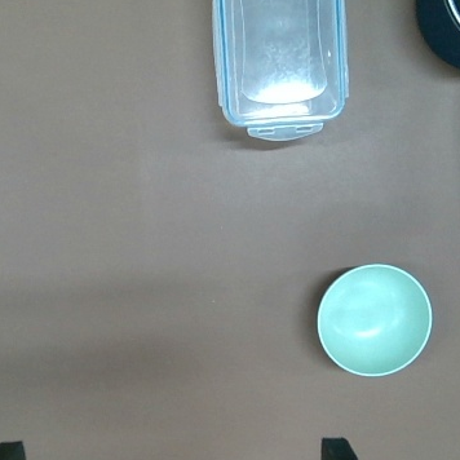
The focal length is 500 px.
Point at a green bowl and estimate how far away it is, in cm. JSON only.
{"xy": [375, 310], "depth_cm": 63.0}
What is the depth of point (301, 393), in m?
0.653
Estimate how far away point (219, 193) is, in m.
0.620
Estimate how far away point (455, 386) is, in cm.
64.7
